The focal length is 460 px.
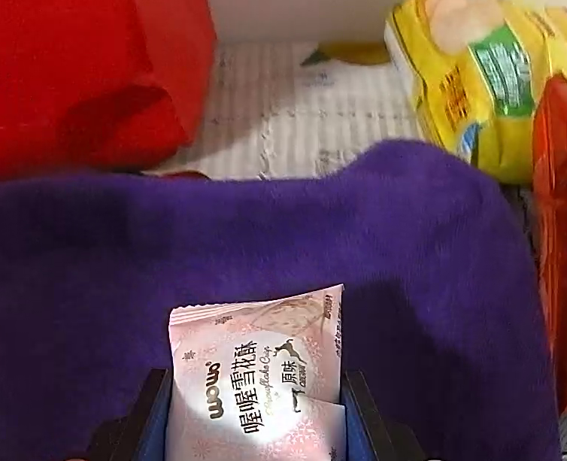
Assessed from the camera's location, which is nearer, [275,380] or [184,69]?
[275,380]

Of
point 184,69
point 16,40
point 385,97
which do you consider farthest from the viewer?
point 385,97

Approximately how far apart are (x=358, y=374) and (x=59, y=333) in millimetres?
129

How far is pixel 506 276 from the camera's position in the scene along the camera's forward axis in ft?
0.453

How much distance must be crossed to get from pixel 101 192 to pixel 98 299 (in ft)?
0.144

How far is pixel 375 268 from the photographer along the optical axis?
0.530 ft

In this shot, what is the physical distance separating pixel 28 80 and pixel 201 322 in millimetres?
120

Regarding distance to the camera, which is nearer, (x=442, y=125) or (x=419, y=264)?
(x=419, y=264)

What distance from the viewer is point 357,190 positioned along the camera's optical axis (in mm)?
166

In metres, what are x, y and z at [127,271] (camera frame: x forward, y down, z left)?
(0.180, 0.016, 0.063)

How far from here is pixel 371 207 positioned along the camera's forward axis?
16.4cm

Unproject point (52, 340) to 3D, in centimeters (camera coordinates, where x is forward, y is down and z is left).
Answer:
(17.2, 4.5, 9.6)

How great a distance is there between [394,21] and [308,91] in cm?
6.1

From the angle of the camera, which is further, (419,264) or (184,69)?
(184,69)

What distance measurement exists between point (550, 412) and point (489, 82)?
0.128 meters

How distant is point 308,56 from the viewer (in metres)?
0.262

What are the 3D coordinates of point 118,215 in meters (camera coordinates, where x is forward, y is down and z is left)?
(0.173, -0.006, 0.064)

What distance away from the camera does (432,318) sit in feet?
0.491

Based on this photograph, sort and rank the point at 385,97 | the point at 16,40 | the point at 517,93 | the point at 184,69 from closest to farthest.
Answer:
the point at 16,40, the point at 517,93, the point at 184,69, the point at 385,97

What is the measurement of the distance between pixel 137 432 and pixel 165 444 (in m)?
0.015

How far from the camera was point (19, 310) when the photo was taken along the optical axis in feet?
0.583

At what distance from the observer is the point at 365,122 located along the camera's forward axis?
23.3 centimetres

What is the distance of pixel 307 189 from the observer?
0.168 meters
